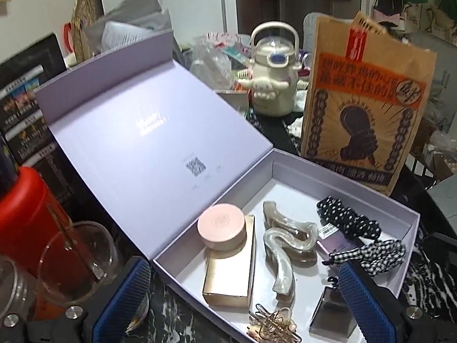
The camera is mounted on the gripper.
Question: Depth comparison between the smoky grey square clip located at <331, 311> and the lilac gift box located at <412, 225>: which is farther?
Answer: The lilac gift box

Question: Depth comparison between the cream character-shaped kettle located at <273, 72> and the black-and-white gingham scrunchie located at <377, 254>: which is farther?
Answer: The cream character-shaped kettle

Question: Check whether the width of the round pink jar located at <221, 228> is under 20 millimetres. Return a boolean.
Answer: False

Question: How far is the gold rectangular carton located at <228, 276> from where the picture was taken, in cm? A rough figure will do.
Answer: 24 centimetres

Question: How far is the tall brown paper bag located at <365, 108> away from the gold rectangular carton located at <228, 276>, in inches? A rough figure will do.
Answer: 10 inches

